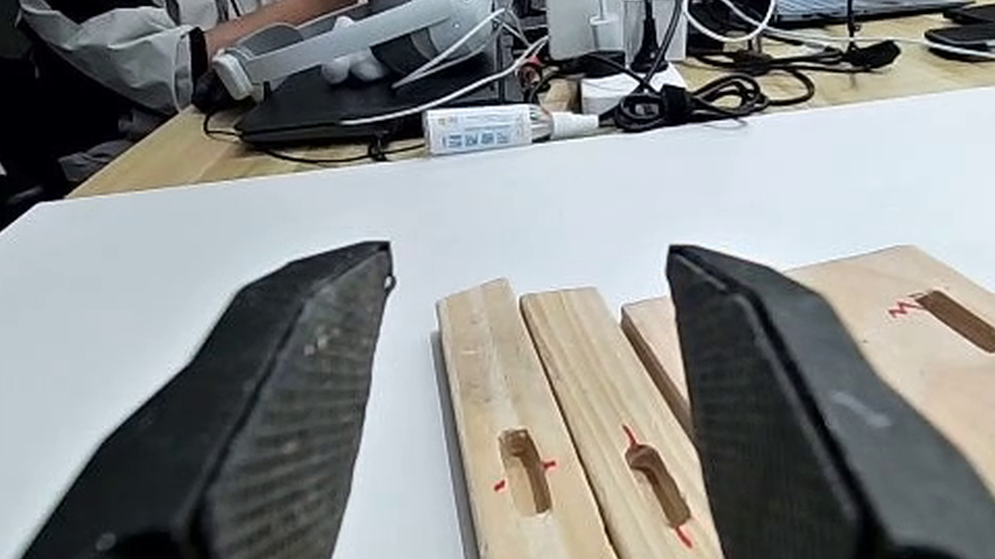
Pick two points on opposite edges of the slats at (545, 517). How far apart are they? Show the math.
True span ≈ 3.6 cm
Edges: (475, 545), (595, 498)
Span in the image = √((595 - 475)² + (545 - 498)²) = 129 px
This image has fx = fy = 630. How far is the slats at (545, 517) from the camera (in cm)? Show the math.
Depth = focal length · true span / span in the image = 630 · 3.6 / 129 = 17.6 cm
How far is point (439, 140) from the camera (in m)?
0.476
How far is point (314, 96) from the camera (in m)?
0.614
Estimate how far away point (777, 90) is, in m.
0.587
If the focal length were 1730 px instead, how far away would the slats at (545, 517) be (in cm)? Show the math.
Depth = focal length · true span / span in the image = 1730 · 3.6 / 129 = 48.3 cm
